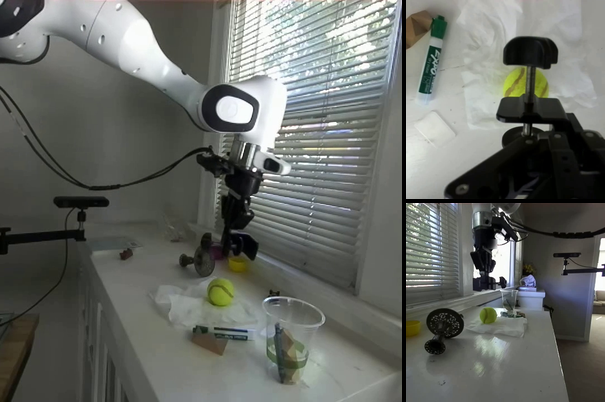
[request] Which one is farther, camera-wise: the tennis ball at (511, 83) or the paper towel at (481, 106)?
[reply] the paper towel
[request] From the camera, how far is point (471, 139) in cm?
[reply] about 32.1 cm
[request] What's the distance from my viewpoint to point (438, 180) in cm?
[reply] about 33.4 cm
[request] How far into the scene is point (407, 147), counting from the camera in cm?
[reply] about 31.7 cm
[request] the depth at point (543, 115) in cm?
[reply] about 14.2 cm
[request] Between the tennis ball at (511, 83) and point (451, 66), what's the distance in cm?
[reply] about 9.2 cm
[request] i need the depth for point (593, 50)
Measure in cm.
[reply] about 30.1 cm
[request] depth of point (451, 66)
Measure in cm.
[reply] about 29.4 cm
